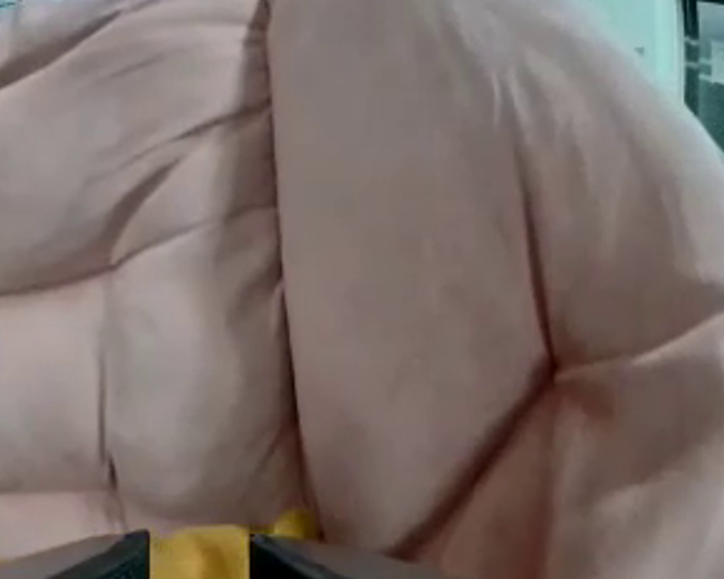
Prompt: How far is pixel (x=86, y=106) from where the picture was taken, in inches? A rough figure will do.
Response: Approx. 7 inches.

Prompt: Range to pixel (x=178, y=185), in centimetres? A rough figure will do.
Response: Approx. 19 centimetres.

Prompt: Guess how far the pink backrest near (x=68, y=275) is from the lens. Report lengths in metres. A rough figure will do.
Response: Approx. 0.18 metres.

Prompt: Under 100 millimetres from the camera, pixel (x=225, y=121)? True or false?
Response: False.

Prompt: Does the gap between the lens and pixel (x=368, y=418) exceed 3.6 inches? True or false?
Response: True.

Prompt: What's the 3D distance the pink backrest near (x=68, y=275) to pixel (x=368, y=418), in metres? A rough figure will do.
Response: Approx. 0.19 metres.

